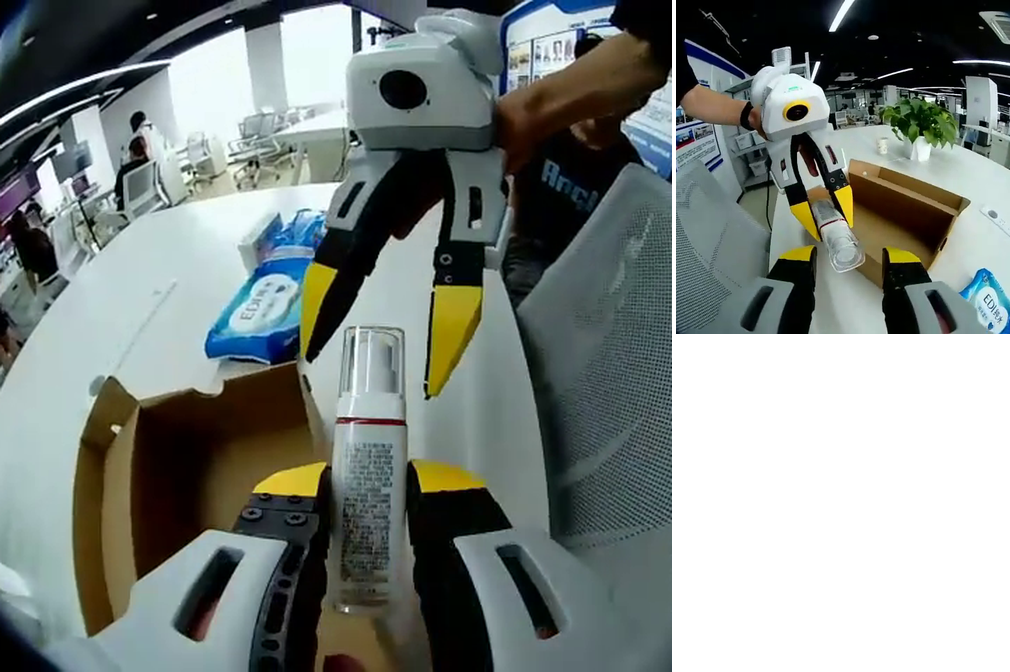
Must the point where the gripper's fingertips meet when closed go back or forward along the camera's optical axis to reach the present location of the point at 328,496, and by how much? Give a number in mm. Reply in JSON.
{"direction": "back", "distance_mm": 29}

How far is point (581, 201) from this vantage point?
542mm

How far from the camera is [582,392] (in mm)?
205

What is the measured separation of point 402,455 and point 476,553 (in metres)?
0.053

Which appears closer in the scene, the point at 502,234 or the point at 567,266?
the point at 502,234

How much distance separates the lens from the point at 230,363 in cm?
35.0

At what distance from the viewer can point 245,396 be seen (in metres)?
0.229

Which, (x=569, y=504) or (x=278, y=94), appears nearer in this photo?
(x=569, y=504)

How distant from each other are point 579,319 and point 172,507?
43.7 centimetres

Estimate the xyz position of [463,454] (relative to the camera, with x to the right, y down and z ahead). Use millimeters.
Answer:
(114, 110, 237)

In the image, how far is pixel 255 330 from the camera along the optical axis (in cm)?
32.5

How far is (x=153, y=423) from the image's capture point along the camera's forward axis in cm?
21.9

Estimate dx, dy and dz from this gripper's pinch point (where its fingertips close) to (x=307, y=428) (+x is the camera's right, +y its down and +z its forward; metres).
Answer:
(-0.041, 0.039, 0.150)

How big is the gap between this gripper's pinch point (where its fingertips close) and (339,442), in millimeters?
23

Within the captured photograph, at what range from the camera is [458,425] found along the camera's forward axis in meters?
0.257

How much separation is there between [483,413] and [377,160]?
245 mm

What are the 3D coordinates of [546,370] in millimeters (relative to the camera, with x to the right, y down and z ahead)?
(238, 40, 272)

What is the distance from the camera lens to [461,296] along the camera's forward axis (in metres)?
0.113

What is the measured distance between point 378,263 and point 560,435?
0.349m

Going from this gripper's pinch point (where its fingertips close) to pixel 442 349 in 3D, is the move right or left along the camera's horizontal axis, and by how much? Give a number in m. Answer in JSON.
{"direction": "right", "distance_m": 0.032}

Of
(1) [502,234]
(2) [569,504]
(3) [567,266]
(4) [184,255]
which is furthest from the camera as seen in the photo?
(4) [184,255]

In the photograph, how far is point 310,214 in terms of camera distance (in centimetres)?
46.2

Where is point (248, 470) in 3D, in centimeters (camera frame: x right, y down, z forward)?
(-8.6, 12.7, 25.1)

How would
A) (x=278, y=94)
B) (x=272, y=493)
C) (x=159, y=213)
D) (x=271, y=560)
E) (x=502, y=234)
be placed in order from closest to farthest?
1. (x=271, y=560)
2. (x=272, y=493)
3. (x=502, y=234)
4. (x=159, y=213)
5. (x=278, y=94)

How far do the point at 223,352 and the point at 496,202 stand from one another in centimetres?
30.5

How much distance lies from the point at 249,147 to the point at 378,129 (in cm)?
420.0

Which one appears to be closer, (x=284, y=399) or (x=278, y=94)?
(x=284, y=399)
